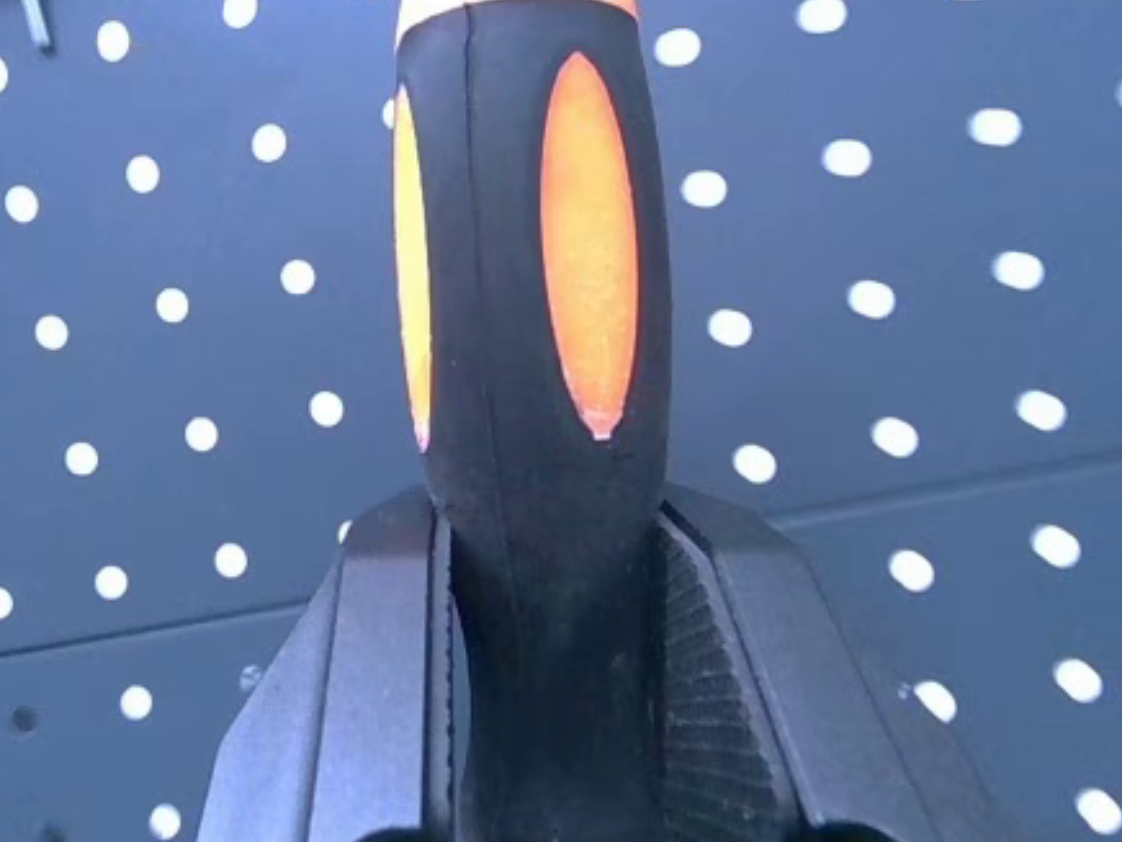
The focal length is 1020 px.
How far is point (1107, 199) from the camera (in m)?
0.164
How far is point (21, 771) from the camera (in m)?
0.189
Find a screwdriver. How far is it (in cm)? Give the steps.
Pixel: (536, 421)
Endpoints: (428, 482), (662, 467)
Apparent size = √((662 − 428)² + (482 − 467)²) = 234 px
Physical size ≈ 2.0 cm
Depth = focal length × physical size ÷ apparent size = 1020 × 2.0 ÷ 234 = 8.7 cm
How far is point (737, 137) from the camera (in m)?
0.172
